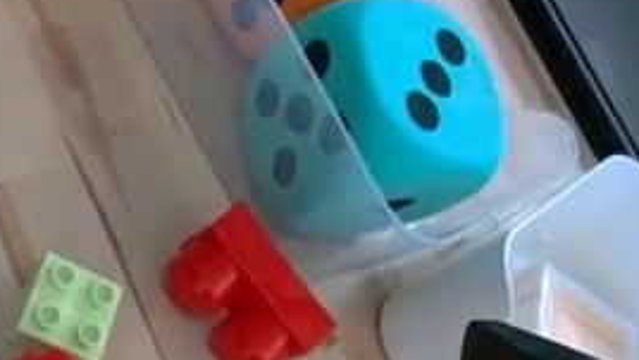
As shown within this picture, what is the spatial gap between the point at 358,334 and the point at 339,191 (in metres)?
0.089

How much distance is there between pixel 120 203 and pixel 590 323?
0.234 metres

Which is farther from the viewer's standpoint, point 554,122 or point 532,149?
point 554,122

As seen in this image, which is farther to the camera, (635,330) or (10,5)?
(635,330)

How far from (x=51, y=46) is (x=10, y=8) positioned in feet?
0.077

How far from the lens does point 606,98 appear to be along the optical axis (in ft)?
1.822

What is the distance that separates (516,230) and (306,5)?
0.416 ft

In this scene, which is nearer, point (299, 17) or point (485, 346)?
point (485, 346)

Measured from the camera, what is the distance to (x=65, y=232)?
29.2 cm

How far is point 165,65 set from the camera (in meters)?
0.354

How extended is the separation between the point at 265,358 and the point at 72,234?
0.090 metres

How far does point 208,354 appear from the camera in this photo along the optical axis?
310 millimetres

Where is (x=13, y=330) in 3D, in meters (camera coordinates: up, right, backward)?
(-0.052, -0.105, -0.251)

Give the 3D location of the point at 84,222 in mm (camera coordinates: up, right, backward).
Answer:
(-17, -94, -299)

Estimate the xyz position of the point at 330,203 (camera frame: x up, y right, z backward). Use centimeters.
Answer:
(-1.0, 0.3, -31.4)

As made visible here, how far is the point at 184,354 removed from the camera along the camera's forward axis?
30.3cm

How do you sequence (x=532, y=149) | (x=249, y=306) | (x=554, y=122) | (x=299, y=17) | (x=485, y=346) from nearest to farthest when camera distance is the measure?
(x=485, y=346) < (x=249, y=306) < (x=299, y=17) < (x=532, y=149) < (x=554, y=122)

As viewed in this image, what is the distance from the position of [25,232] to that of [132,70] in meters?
0.099

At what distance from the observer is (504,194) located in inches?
14.71

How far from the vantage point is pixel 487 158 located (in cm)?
33.4

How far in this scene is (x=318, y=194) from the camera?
31.5 centimetres

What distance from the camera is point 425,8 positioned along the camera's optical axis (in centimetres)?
34.5

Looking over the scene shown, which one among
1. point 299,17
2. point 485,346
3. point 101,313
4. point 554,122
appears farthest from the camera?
point 554,122
